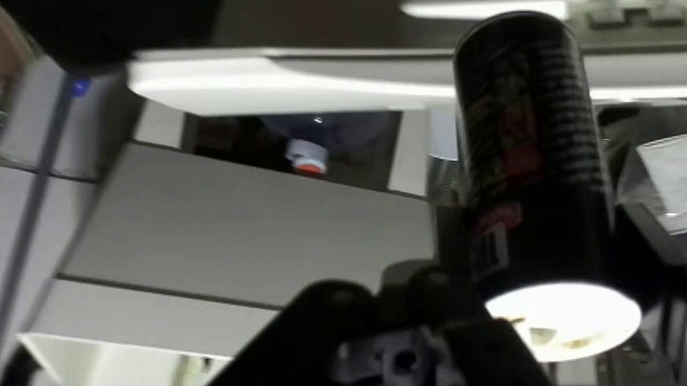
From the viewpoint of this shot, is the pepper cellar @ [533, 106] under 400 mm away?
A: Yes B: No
A
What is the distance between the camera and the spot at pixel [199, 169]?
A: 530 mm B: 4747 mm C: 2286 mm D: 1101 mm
D
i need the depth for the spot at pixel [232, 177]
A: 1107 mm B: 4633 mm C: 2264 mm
A
